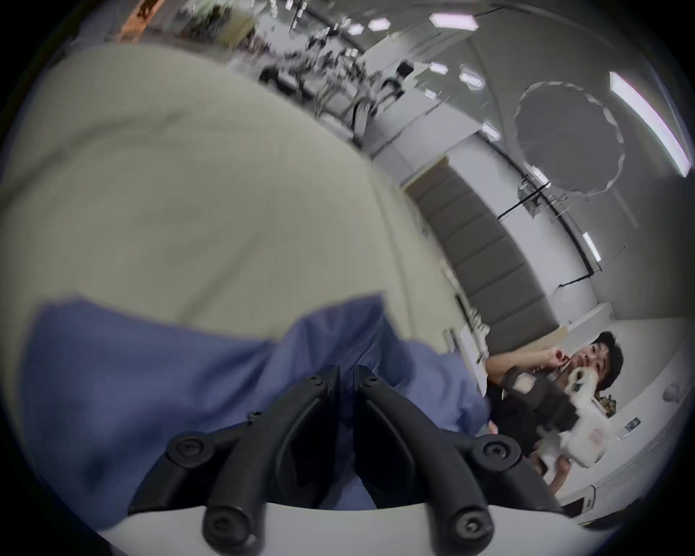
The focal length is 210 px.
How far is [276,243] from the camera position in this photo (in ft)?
0.603

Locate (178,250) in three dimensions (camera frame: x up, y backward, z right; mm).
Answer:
(20, -107, -114)

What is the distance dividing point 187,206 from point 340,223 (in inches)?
8.36

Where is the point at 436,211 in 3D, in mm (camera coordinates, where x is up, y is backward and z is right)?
(369, -1022, 486)

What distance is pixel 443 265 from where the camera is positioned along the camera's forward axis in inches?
30.72

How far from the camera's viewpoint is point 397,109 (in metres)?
2.913

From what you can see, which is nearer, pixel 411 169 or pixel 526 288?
pixel 526 288

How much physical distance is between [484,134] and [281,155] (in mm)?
9876

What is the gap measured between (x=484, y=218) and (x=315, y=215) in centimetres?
92.6

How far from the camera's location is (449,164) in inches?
40.22

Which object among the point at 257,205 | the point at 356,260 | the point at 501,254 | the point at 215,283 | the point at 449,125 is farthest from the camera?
the point at 449,125

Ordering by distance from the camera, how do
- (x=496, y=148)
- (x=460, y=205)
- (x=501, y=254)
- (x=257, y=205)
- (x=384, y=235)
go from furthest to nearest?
1. (x=496, y=148)
2. (x=460, y=205)
3. (x=501, y=254)
4. (x=384, y=235)
5. (x=257, y=205)

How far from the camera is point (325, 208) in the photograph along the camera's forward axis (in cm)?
29.6

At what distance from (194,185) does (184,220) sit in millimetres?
48

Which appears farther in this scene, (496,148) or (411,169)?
(496,148)

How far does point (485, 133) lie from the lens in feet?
19.151

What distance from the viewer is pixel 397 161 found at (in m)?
2.744

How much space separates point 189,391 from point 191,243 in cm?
10.0

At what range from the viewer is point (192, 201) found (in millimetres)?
131

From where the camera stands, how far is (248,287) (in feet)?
0.456

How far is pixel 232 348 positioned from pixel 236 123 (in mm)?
350

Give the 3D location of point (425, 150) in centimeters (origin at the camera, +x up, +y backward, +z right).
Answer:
(182.0, -240.6, 110.1)

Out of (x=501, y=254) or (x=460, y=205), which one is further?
(x=460, y=205)
